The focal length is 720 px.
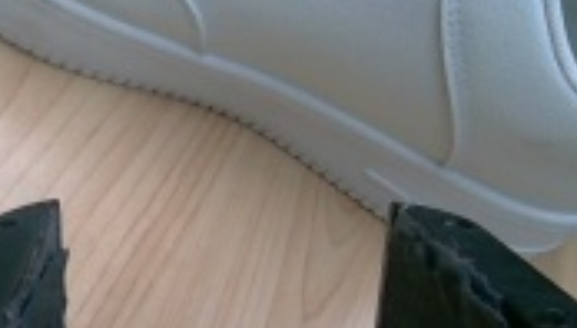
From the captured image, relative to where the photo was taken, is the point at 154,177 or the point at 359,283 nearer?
the point at 154,177

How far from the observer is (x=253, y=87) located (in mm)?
224

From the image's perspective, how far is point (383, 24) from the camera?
7.77 inches

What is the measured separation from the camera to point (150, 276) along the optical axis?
0.668ft

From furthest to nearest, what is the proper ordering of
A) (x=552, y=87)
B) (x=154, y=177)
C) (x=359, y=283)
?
(x=359, y=283)
(x=154, y=177)
(x=552, y=87)

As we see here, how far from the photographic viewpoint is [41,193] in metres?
0.199

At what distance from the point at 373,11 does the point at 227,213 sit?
0.246 ft

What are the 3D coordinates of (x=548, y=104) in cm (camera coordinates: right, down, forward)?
(6.5, -1.4, 20.2)

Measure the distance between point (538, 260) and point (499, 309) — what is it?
0.224 meters

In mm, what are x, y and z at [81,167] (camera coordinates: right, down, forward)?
(-62, 1, 210)

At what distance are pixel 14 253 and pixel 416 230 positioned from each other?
0.174 feet

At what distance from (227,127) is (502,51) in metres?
0.090

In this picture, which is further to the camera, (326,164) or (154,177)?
(326,164)

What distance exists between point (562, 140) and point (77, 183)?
133mm

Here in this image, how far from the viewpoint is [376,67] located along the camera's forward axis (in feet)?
0.675

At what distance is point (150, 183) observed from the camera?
0.722 ft

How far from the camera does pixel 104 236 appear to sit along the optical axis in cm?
20.2

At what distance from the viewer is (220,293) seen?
213 mm

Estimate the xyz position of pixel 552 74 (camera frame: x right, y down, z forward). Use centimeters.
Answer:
(6.4, -2.1, 19.8)

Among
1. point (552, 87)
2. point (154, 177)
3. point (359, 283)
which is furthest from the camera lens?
point (359, 283)

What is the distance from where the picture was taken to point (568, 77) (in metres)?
0.200

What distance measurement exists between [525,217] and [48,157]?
0.143 meters
